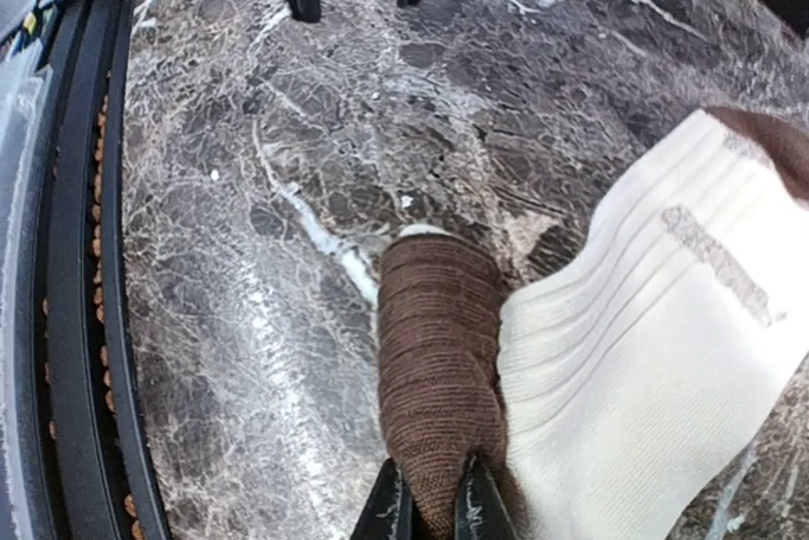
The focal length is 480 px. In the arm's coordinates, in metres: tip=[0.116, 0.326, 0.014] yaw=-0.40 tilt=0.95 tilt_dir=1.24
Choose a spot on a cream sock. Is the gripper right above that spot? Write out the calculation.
Cream sock: pixel (647, 361)
Going straight down, the gripper lands at: (433, 479)
Error right in the image ≈ 0.052 m
Error up in the image ≈ 0.025 m
Image right, in the arm's axes = (cos(yaw), sin(yaw)) = (cos(-0.40), sin(-0.40)) = (0.921, -0.389)
Image up, in the arm's axes = (-sin(yaw), cos(yaw)) = (0.389, 0.921)
Move = error right × image right + error up × image up = 0.052 × (0.921, -0.389) + 0.025 × (0.389, 0.921) = (0.058, 0.003) m
Target = tip + move = (0.116, 0.326) + (0.058, 0.003) = (0.174, 0.329) m
Distance to move = √(0.058² + 0.003²) = 0.058 m
Lined up (within 0.02 m)? 0.058 ≥ 0.02, so no
